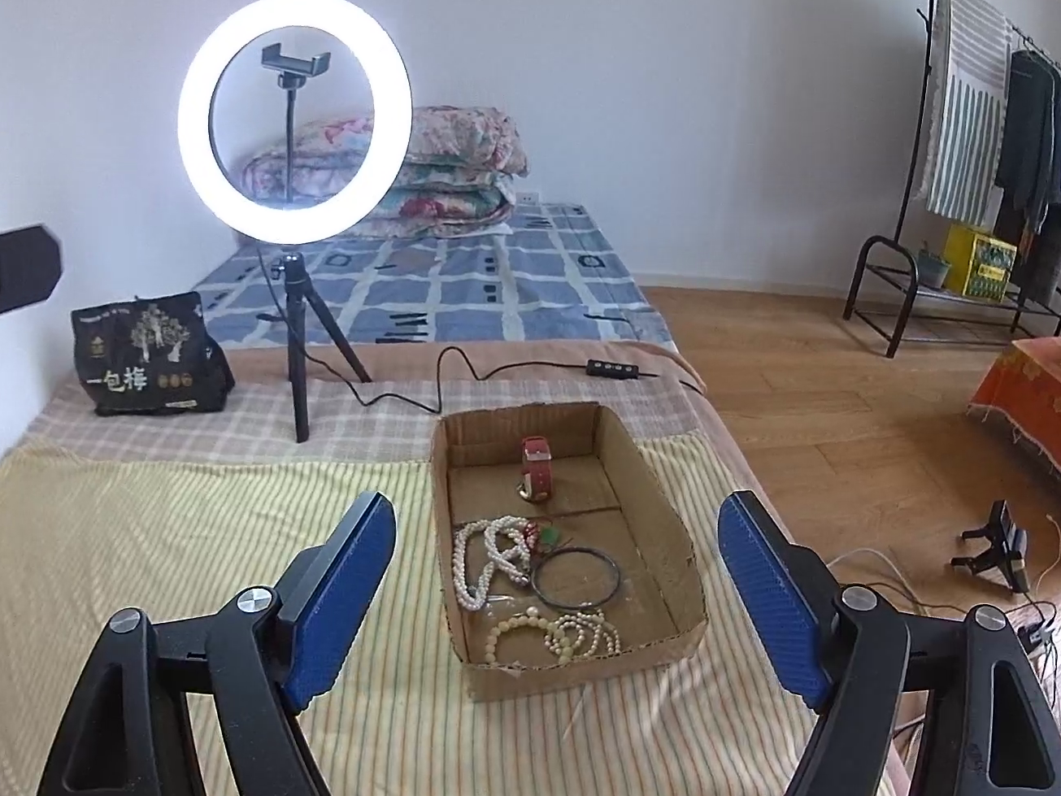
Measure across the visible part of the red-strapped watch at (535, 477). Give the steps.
Actual size: about 5.7 cm
Opposite edges: (535, 436), (535, 502)
Apparent size = 502 - 436 = 66 px
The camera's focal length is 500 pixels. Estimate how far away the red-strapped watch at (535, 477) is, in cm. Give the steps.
Depth = focal length * actual size / apparent size = 500 * 5.7 / 66 = 43.2 cm
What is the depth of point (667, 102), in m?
1.533
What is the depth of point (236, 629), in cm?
6.1
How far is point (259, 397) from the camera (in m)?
0.559
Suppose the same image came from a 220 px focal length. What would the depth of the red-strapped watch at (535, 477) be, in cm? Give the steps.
Depth = focal length * actual size / apparent size = 220 * 5.7 / 66 = 19.0 cm
